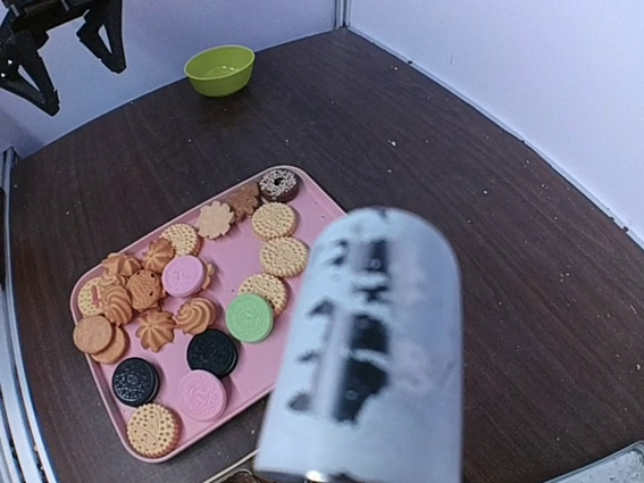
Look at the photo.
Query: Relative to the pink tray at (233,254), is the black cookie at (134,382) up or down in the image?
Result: down
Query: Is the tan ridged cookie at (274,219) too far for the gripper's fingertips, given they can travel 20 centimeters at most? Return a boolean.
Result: true
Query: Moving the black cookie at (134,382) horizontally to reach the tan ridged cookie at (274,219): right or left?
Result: right
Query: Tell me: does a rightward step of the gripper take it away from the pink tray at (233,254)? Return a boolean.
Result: true
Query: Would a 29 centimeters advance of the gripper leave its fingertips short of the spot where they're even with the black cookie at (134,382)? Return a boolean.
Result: false
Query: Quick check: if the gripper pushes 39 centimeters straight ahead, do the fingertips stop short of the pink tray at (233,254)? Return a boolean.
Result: false
